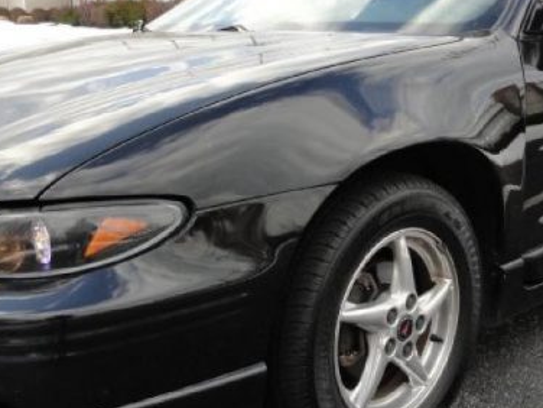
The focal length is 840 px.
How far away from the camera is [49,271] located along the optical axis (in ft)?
5.05

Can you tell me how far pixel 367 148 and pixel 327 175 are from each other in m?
0.14

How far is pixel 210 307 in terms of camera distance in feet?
5.39

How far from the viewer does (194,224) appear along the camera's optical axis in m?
1.64

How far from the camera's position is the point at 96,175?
1.61 metres

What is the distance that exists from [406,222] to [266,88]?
0.48 meters

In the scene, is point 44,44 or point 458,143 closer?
point 458,143

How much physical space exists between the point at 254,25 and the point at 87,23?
31.5 m

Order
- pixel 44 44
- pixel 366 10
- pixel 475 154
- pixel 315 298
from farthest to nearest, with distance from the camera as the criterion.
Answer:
1. pixel 44 44
2. pixel 366 10
3. pixel 475 154
4. pixel 315 298

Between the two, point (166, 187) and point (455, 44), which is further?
point (455, 44)

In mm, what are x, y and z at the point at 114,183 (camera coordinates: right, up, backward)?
(-301, 40, -1604)

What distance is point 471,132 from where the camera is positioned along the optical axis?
2.14 metres

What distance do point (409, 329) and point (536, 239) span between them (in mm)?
558

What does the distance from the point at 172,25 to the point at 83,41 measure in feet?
1.26

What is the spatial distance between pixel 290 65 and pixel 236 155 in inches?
15.0

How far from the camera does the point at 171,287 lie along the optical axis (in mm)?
1589

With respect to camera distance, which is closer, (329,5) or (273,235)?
(273,235)

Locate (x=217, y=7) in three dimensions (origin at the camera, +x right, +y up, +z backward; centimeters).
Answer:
(-20, 73, -314)

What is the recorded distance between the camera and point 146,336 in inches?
62.2

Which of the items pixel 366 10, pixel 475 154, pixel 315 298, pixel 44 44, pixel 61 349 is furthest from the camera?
pixel 44 44

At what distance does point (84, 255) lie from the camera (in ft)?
5.11

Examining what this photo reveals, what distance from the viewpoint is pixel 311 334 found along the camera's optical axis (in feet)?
5.93

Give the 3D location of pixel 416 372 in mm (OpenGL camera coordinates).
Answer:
(374, -434, -2153)
